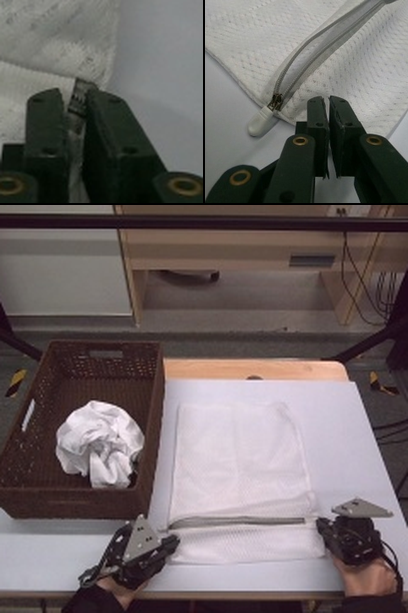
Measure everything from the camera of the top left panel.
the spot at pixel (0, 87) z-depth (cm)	12.4
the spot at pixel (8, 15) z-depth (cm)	11.4
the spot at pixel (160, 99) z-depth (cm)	14.8
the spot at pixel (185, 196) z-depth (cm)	6.8
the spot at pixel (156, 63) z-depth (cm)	15.3
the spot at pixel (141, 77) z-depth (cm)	15.0
